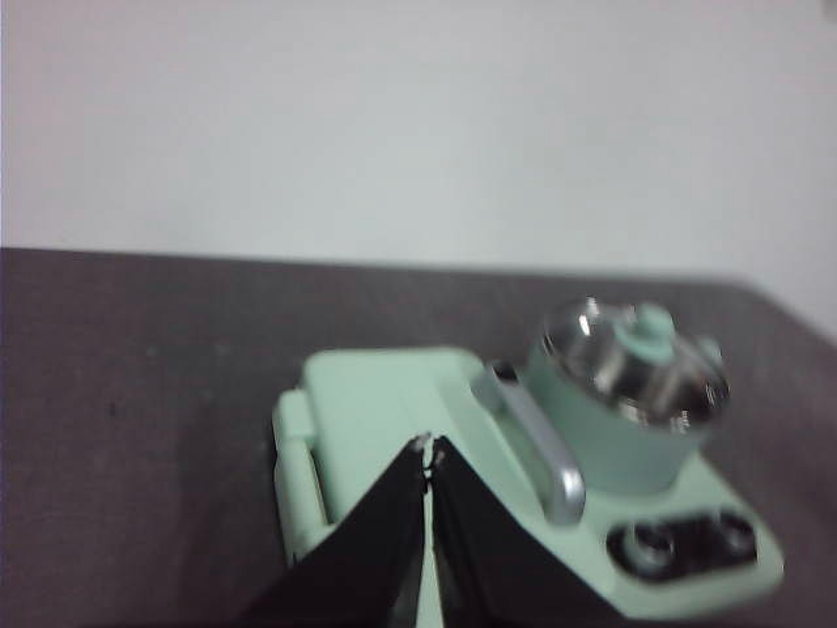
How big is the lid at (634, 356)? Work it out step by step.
Physical span ≈ 14.8 cm
Endpoints: (561, 309), (719, 411)
Span in the image = sqrt((719 - 561)^2 + (411 - 309)^2) = 188 px
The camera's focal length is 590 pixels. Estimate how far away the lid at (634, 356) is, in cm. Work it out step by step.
Depth = focal length * physical span / span in the image = 590 * 14.8 / 188 = 46.4 cm
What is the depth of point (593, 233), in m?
0.971
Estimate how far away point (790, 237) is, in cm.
114.6
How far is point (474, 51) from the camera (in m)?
0.731
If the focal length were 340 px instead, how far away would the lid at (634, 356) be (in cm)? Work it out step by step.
Depth = focal length * physical span / span in the image = 340 * 14.8 / 188 = 26.8 cm
